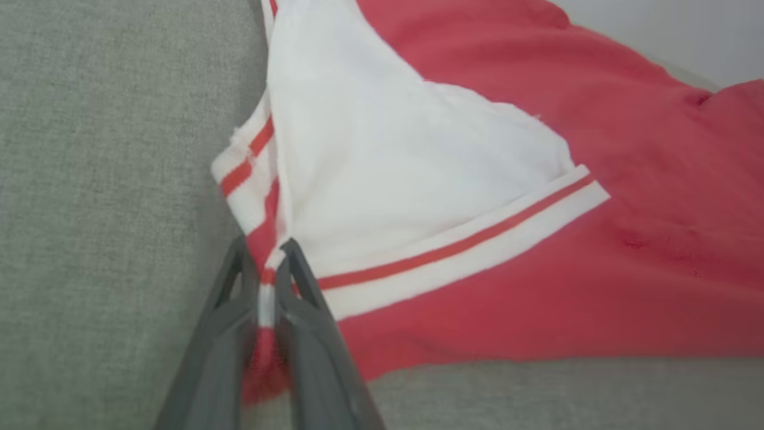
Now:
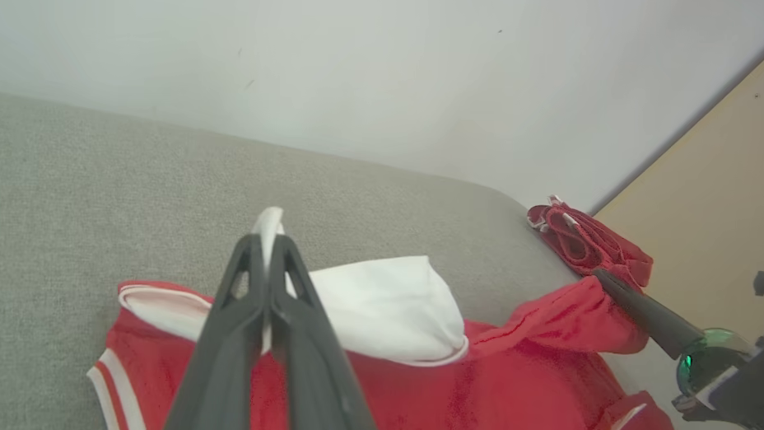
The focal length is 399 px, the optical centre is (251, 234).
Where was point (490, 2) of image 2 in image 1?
out of view
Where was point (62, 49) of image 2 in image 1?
out of view
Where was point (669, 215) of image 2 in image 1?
out of view
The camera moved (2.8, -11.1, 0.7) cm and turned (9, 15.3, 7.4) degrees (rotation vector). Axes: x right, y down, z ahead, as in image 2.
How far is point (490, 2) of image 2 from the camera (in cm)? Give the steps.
Match in image 1: out of view, so can't triangulate
Depth by eye ≈ 61.8 cm
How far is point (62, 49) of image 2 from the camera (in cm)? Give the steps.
Match in image 1: out of view, so can't triangulate
Depth by eye ≈ 46.8 cm
